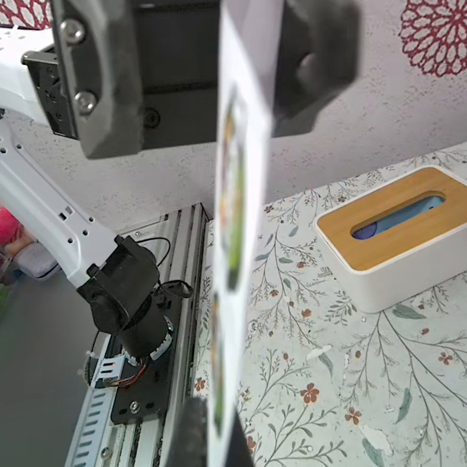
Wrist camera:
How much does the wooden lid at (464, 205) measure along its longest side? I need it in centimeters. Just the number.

17.0

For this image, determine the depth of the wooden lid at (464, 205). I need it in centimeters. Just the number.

44.9

